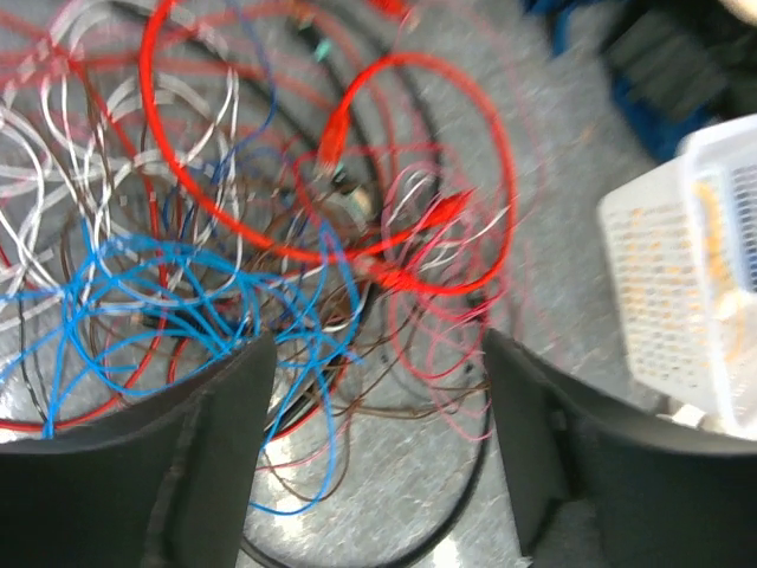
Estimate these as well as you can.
distance, fingertips to the orange-red plug at (337, 127) ... 18 centimeters
left or right the white basket at (679, 225) ... right
